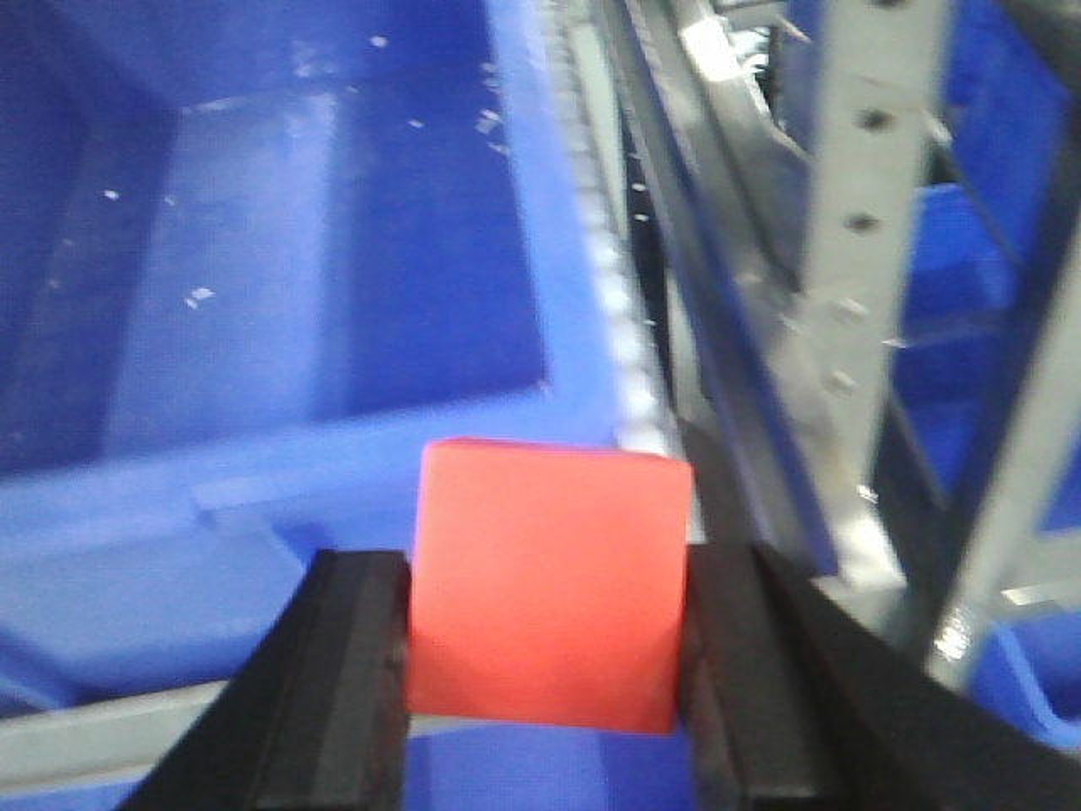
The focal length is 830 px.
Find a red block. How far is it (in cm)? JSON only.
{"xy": [546, 604], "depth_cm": 10.4}
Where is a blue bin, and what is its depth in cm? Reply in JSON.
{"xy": [298, 252], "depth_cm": 53.5}
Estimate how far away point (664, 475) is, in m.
0.10
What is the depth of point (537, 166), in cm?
29.2
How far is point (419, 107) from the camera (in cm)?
61.5
